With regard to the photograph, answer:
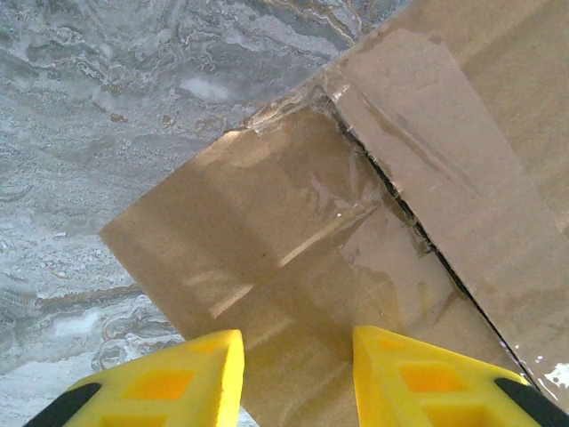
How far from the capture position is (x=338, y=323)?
93 millimetres

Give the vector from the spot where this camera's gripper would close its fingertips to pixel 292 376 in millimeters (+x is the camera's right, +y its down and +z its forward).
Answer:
(0, 10, 4)

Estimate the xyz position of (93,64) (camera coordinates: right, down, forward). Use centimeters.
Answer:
(-13.3, -10.2, 23.5)

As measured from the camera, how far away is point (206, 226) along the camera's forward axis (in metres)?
0.083

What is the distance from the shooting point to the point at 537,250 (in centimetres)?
10.7

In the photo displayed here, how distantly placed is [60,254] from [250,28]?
0.209 m

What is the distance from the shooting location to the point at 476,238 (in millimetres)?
102

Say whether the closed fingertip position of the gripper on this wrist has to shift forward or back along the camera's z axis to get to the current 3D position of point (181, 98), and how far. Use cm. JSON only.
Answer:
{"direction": "forward", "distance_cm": 14.6}

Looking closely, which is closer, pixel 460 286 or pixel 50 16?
pixel 460 286

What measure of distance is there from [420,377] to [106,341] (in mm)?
257

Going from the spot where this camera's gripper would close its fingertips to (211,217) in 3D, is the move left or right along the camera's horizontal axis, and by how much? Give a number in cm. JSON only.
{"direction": "left", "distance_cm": 2.0}

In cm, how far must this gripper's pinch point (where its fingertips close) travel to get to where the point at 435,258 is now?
4.6

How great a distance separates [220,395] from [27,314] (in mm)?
262

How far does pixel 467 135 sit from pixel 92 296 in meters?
0.263

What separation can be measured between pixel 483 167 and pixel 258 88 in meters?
0.176

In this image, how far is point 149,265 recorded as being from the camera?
0.083 metres

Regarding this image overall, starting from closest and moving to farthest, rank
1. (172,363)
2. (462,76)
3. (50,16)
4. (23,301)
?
(172,363) < (462,76) < (50,16) < (23,301)

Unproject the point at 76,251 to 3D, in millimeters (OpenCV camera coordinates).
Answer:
(-154, 27, 250)

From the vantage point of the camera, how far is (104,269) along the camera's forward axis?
0.826 ft

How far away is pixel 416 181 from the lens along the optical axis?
9.3 centimetres

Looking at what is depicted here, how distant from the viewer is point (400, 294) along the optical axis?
0.310 ft

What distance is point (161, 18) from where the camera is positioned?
233 millimetres

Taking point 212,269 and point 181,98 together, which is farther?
point 181,98

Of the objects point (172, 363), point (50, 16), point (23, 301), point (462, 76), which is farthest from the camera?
point (23, 301)

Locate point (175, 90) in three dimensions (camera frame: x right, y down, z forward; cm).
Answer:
(-7.8, -8.5, 23.8)

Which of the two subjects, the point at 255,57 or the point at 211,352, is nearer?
the point at 211,352
